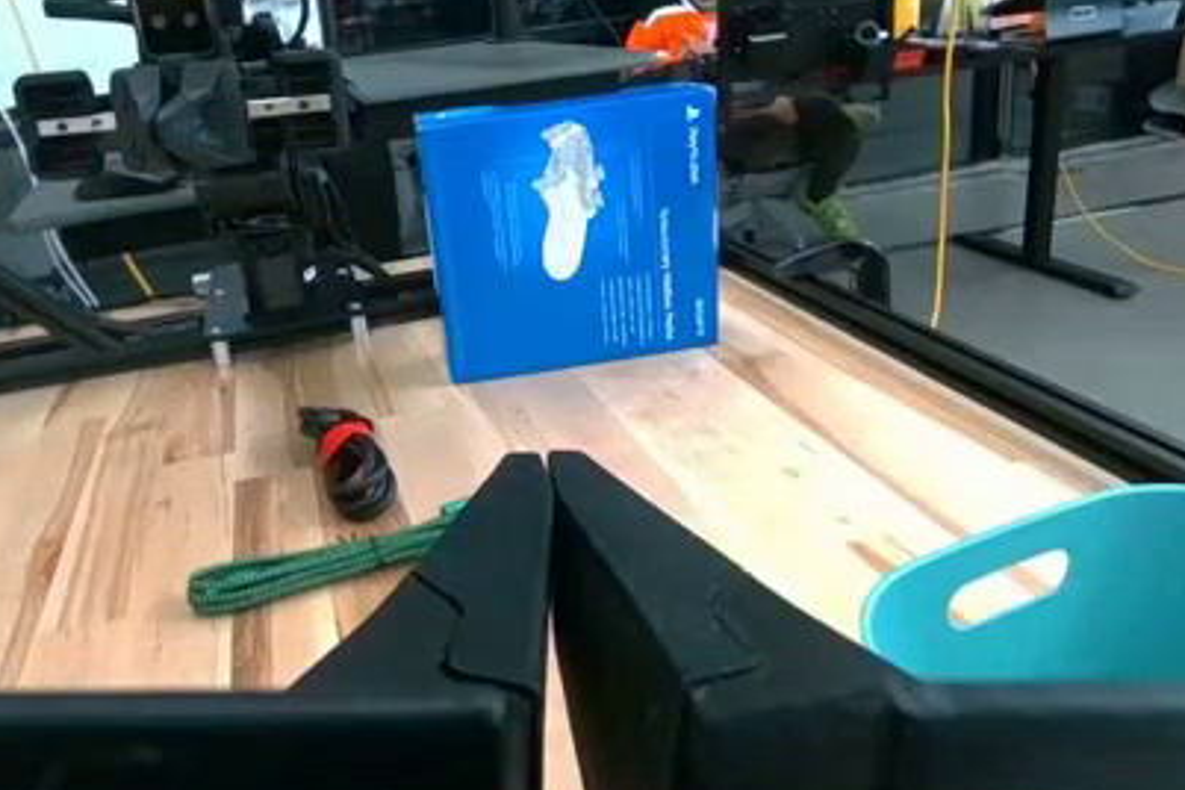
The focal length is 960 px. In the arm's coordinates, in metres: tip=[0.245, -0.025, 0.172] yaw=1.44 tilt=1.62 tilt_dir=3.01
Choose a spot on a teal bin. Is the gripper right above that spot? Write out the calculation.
Teal bin: pixel (1174, 608)
Where the gripper would land: below the picture
Error right in the picture ≈ 0.164 m
Error up in the picture ≈ 0.113 m
Picture right, in the arm's axes = (cos(yaw), sin(yaw)) = (cos(1.44), sin(1.44)) = (0.130, 0.991)
Picture up, in the arm's axes = (-sin(yaw), cos(yaw)) = (-0.991, 0.130)
Move = error right × picture right + error up × picture up = 0.164 × (0.130, 0.991) + 0.113 × (-0.991, 0.130) = (-0.091, 0.177) m
Goal = tip + move = (0.245, -0.025) + (-0.091, 0.177) = (0.154, 0.152) m
Length of the move = √((-0.091)² + 0.177²) = 0.199 m
Lined up (within 0.02 m)? 0.199 ≥ 0.02, so no
